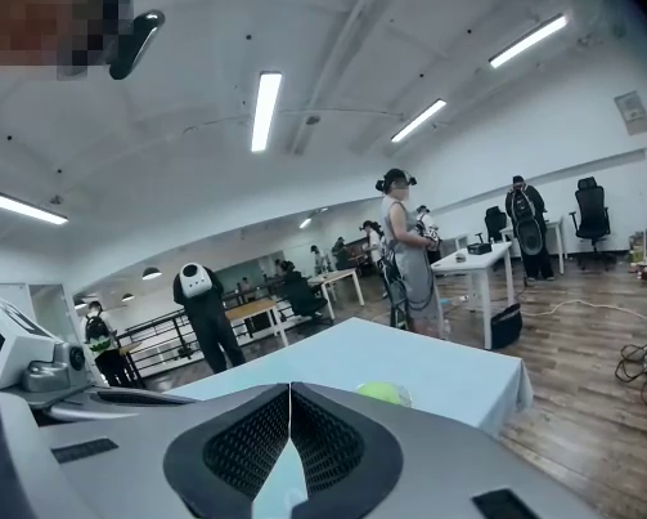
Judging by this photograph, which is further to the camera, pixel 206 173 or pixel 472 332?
pixel 206 173

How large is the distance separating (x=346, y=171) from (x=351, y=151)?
57.5cm

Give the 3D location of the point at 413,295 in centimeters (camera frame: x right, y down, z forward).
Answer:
(75.5, 28.4, 155.6)

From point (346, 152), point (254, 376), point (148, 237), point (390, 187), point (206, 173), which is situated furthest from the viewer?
point (346, 152)

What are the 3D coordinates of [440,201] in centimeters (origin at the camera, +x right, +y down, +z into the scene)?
(275.2, -139.2, 430.8)

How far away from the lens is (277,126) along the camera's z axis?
290.6 cm

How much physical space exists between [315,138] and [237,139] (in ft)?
4.797

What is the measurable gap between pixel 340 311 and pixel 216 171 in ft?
10.945

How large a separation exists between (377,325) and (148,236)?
11.451 ft

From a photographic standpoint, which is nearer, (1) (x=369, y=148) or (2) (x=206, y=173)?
(2) (x=206, y=173)

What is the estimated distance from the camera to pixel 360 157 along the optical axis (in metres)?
4.379

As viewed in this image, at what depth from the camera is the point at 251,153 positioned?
10.470 ft

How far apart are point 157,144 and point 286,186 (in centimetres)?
226.0

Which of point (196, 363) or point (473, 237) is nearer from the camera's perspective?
point (196, 363)

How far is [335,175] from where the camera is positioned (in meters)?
4.031

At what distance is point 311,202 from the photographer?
3.746 m

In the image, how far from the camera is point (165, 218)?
8.332 feet

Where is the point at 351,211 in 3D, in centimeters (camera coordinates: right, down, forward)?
(88.5, -147.9, 607.0)

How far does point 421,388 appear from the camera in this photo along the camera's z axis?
0.389 metres

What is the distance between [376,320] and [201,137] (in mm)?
3845

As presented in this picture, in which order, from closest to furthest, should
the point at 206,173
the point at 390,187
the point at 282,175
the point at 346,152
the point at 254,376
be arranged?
the point at 254,376, the point at 390,187, the point at 206,173, the point at 282,175, the point at 346,152

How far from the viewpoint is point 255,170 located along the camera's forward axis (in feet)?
10.641

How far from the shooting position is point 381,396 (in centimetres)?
35.3
